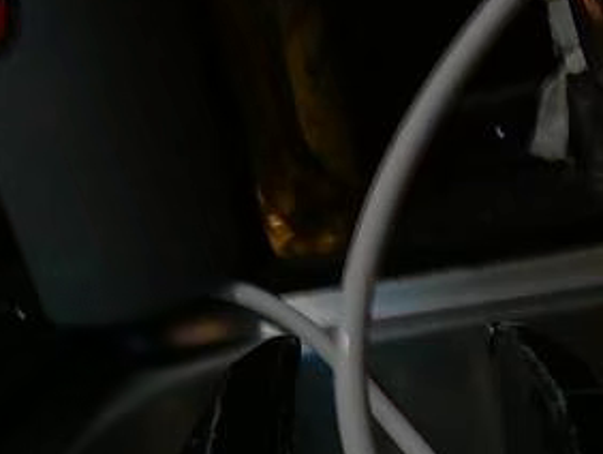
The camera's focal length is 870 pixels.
- the spot at pixel 527,292 to the spot at pixel 546,407 depth separation (m): 0.326
- the spot at pixel 148,185 depth from viewpoint (m): 0.420
- the spot at pixel 135,429/the spot at pixel 217,416 closer to camera: spot at pixel 217,416
